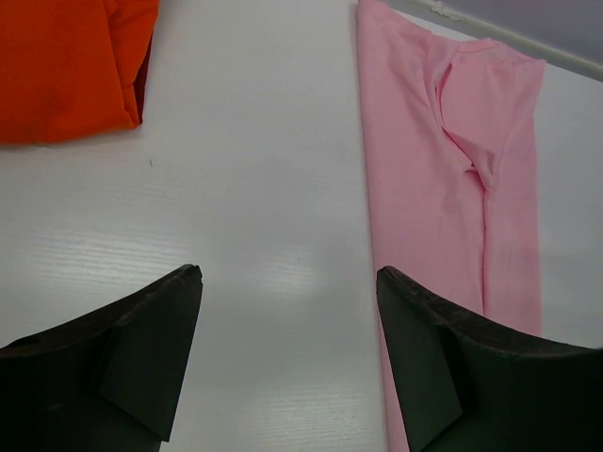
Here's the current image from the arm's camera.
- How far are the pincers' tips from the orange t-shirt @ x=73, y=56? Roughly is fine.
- About 26 centimetres.
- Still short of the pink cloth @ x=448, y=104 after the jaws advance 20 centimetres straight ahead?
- Yes.
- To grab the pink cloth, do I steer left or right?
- Right.
